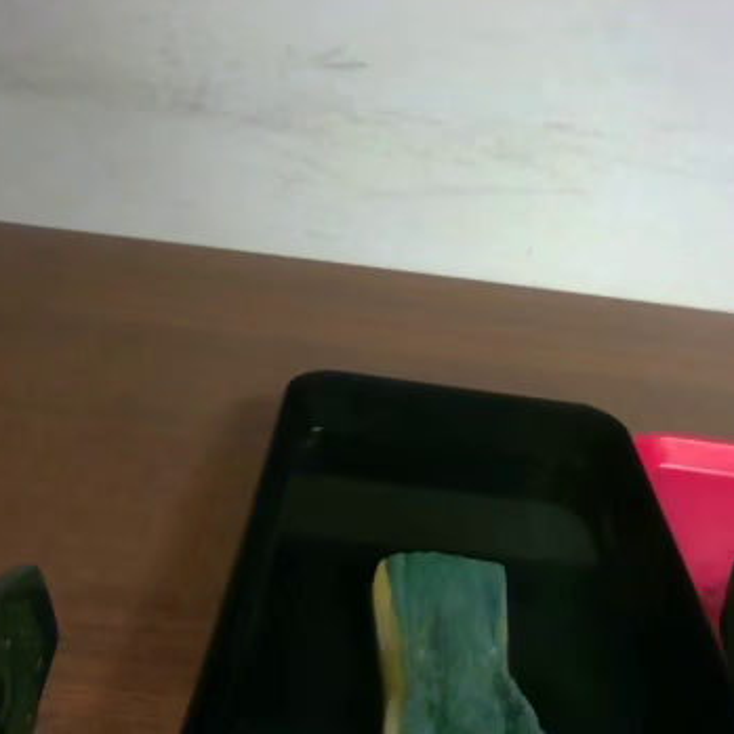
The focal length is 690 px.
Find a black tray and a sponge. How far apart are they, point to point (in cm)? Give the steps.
Black tray: at (413, 467), depth ≈ 38.1 cm
Sponge: at (440, 594), depth ≈ 27.1 cm
Gap across the image ≈ 3.3 cm
Depth gap = 38.1 - 27.1 = 11.0 cm
Distance = √(gap across the image² + depth gap²) = √(3.3² + 11.0²) = 11.5 cm
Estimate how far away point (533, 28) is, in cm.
52.5
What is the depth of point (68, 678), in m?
0.25
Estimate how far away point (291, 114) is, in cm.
55.8
